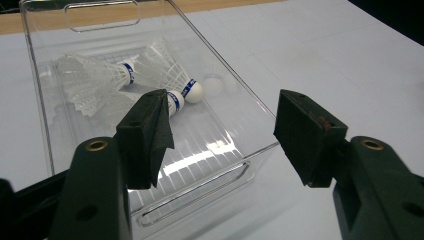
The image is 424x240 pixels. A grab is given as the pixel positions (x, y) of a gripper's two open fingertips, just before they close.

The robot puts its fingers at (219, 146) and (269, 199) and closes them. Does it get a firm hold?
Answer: Yes

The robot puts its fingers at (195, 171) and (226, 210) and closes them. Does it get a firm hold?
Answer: Yes

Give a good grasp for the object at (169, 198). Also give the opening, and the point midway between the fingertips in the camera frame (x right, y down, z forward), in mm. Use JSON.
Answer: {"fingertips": [[207, 171], [227, 204]], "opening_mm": 29, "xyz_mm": [4, 51, 165]}

